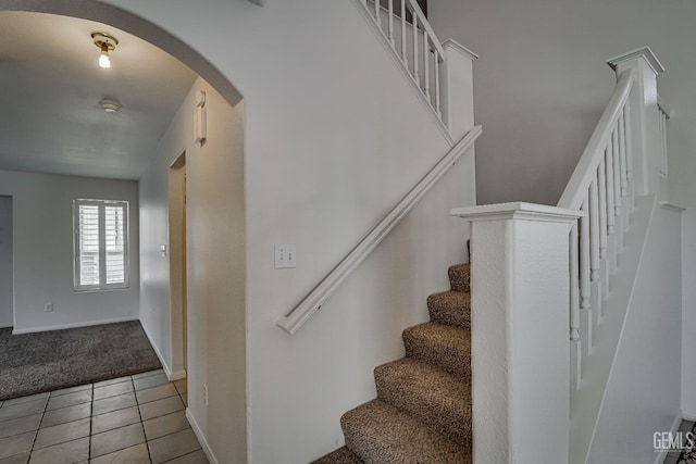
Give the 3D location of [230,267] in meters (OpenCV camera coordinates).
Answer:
(-0.59, 0.18, 1.63)

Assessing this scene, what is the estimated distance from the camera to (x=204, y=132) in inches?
79.4

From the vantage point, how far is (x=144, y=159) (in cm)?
426

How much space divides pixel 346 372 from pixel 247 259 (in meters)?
0.80

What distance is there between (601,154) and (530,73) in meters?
2.04

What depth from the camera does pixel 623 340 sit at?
141cm

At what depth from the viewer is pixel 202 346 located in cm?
212

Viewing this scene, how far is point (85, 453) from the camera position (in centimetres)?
214

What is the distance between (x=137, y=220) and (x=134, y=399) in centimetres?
384

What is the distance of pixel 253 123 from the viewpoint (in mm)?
1469

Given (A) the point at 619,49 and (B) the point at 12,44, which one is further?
(A) the point at 619,49

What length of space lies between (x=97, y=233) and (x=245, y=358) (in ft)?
18.2

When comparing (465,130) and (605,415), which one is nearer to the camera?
(605,415)

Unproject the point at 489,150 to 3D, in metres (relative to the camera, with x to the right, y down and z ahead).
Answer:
(1.43, -0.82, 3.29)

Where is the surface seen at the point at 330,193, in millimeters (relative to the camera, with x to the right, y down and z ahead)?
(-93, -197, 1688)

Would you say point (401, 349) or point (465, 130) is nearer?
point (401, 349)

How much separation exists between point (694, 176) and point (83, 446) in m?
4.65

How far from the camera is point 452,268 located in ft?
7.38

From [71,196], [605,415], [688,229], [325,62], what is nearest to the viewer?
[605,415]

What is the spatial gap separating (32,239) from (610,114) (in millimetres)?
6971

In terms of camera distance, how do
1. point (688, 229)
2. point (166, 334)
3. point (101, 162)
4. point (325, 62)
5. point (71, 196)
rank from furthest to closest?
point (71, 196), point (101, 162), point (166, 334), point (688, 229), point (325, 62)

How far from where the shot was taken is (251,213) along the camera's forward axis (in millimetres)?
1447

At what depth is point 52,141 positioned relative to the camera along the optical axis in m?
3.53
